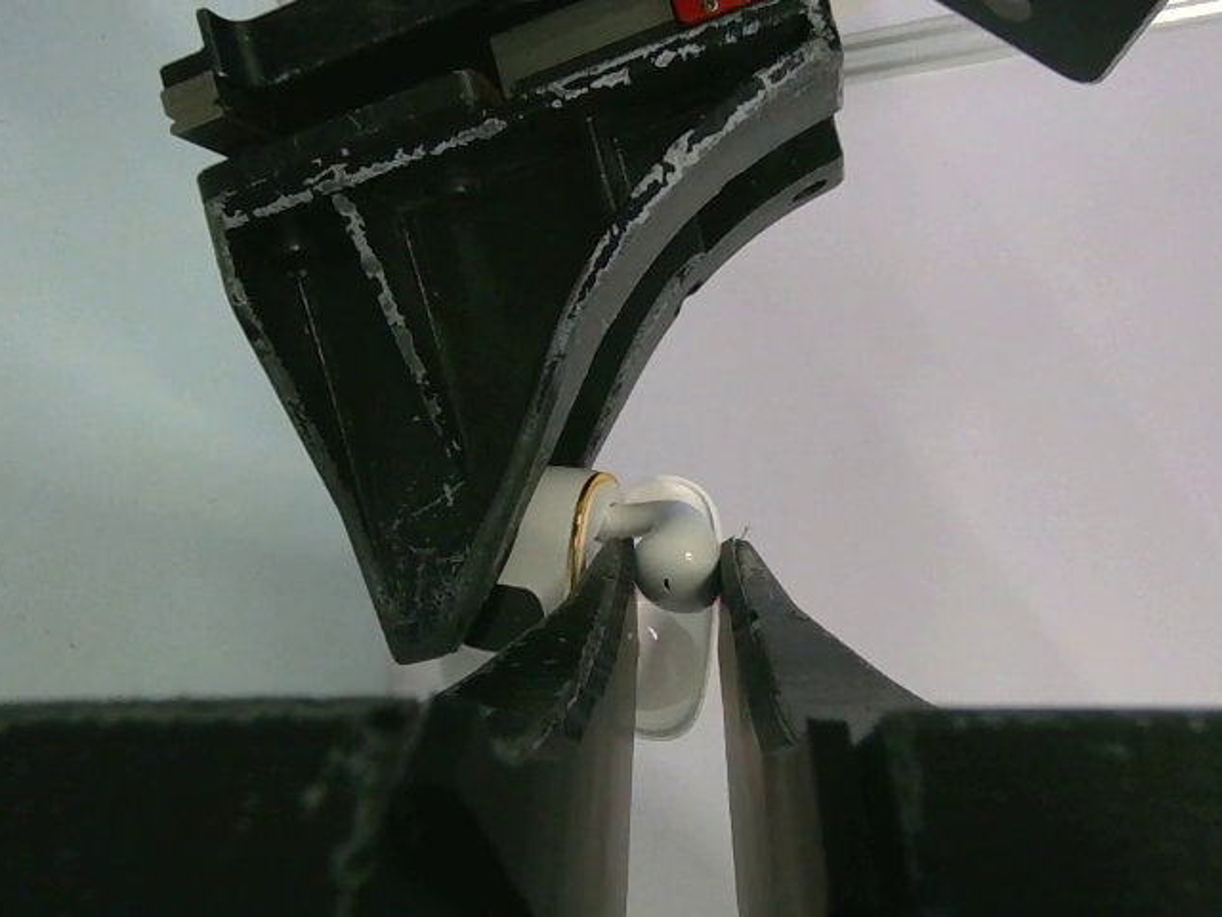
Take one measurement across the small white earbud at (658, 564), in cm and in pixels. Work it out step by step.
Actual size ≈ 1.8 cm
Opposite edges: (658, 501), (658, 606)
Size in the image = 606 - 501 = 105 px
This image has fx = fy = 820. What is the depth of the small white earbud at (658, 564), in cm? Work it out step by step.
Distance from the camera = focal length × actual size / size in the image = 820 × 1.8 / 105 = 14.1 cm
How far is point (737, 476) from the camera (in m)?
0.675
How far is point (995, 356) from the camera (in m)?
0.650
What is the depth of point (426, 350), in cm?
13.5
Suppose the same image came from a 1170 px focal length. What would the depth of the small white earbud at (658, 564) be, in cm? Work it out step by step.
Distance from the camera = focal length × actual size / size in the image = 1170 × 1.8 / 105 = 20.1 cm
